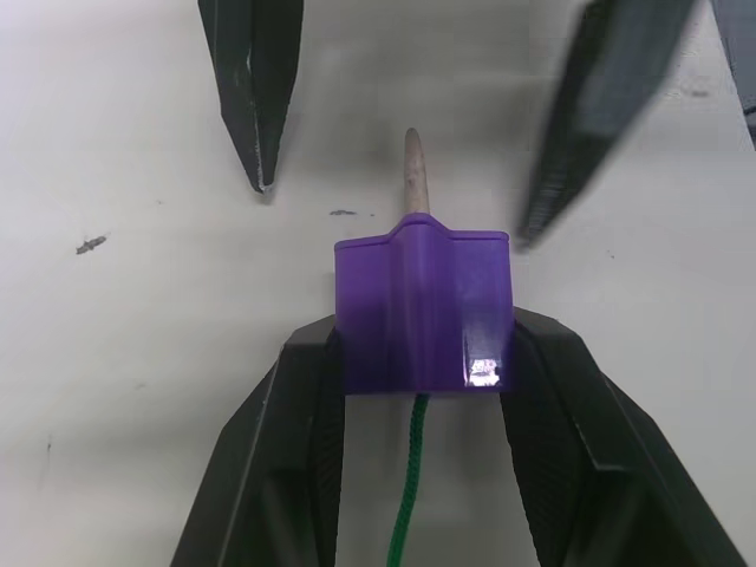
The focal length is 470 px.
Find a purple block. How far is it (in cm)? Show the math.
Location: (423, 289)
Edge pixels: (423, 214), (425, 391)
Apparent span = √((425 − 423)² + (391 − 214)²) = 177 px
Physical span ≈ 3.0 cm
Distance from the camera = focal length × physical span ÷ apparent span = 470 × 3.0 ÷ 177 = 8.0 cm
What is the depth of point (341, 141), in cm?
11.4
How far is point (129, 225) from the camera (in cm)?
10.9
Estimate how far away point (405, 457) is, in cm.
9.1
